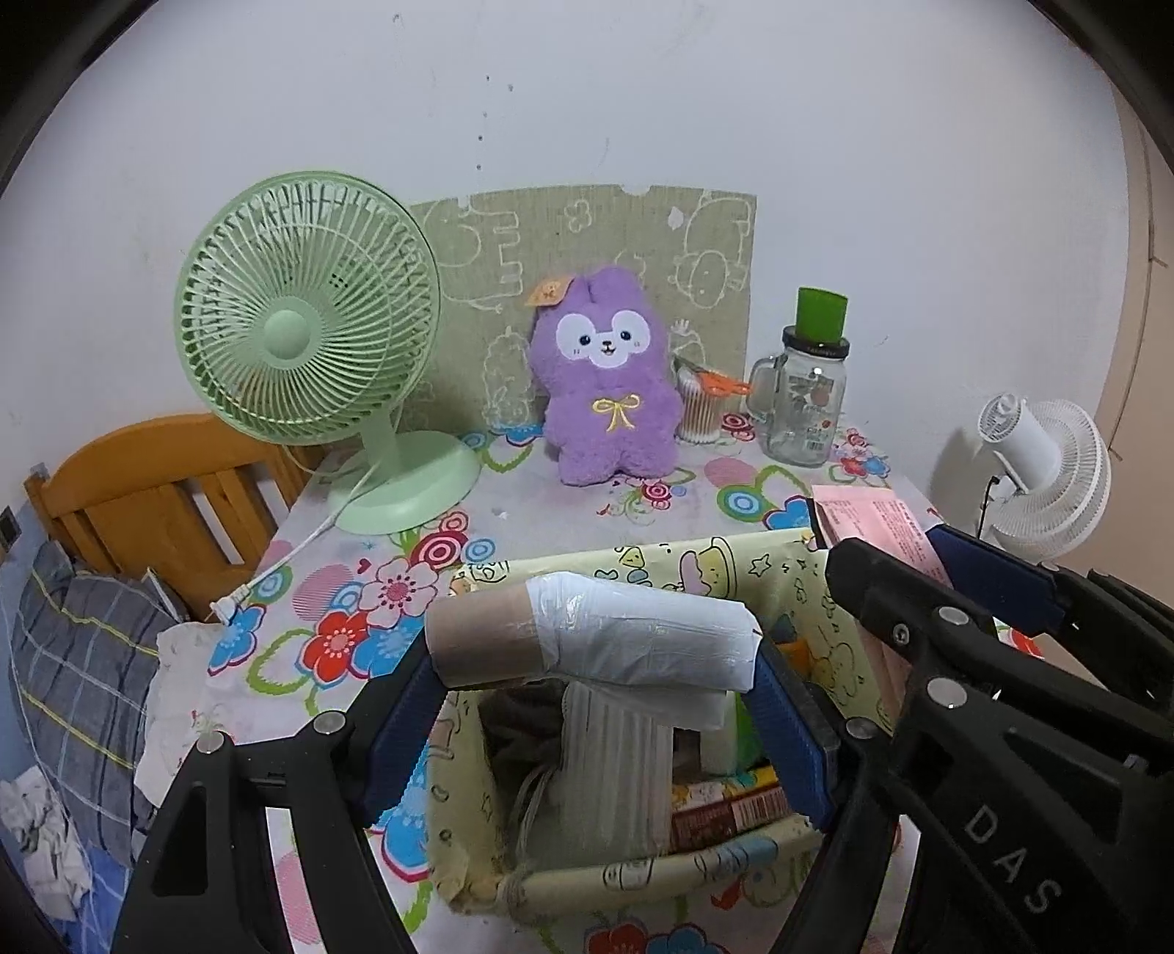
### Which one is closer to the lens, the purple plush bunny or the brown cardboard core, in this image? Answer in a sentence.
The brown cardboard core is in front.

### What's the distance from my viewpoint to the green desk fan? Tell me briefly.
Approximately 9 inches.

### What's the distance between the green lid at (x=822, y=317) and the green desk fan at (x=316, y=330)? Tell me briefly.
Best guess: 17 inches.

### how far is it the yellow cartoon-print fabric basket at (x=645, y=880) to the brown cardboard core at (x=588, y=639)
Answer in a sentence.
It's about 3 inches.

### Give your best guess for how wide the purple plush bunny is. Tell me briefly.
Around 5 inches across.

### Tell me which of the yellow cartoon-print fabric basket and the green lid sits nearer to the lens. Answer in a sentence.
I'd say the yellow cartoon-print fabric basket.

